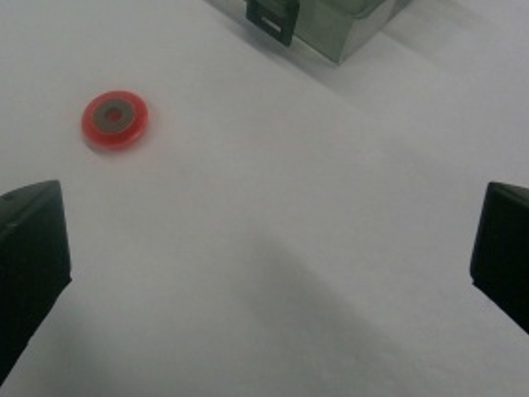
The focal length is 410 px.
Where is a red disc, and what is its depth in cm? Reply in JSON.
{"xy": [116, 113], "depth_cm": 18.2}
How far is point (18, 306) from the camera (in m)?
0.072
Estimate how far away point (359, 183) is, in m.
0.171
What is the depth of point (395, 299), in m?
0.151
